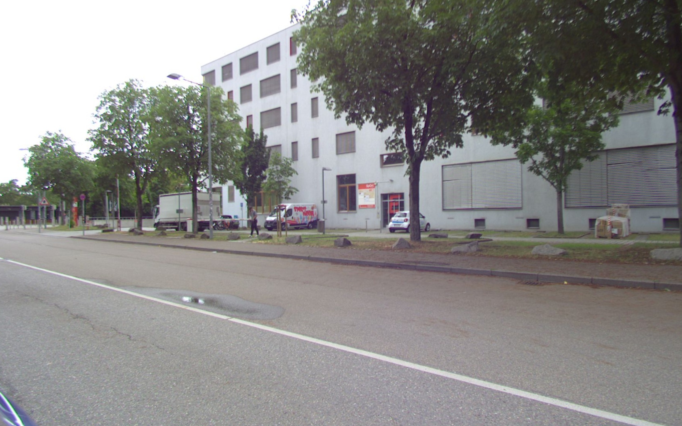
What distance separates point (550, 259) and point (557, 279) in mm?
2606

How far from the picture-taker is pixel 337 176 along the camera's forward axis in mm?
38079

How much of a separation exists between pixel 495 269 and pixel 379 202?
25539 mm

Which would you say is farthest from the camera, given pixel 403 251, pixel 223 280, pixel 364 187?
pixel 364 187

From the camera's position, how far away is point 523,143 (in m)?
24.4

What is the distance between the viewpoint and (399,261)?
39.4ft

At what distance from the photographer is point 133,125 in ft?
94.9

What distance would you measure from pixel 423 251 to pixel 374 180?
2206cm

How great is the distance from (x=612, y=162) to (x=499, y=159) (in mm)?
6585

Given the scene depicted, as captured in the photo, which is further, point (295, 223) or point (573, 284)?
point (295, 223)

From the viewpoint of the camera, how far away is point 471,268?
10036 millimetres

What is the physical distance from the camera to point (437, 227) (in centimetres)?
3165

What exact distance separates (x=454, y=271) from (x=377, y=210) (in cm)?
2526

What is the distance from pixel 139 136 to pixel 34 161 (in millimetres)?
25726

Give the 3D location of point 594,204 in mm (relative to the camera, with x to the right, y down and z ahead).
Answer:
(15594, -526, 25185)

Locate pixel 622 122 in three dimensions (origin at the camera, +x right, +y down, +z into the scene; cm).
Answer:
(1662, -519, 2415)

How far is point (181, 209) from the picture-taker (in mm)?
36332

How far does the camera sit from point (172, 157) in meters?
24.1

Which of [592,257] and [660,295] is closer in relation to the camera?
[660,295]

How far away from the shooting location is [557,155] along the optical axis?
26307mm

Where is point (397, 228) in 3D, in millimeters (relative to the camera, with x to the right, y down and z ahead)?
(3983, 1097, 28595)

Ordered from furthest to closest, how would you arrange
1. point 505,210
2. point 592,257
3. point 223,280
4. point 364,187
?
point 364,187 → point 505,210 → point 592,257 → point 223,280

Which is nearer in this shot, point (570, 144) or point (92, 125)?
point (570, 144)
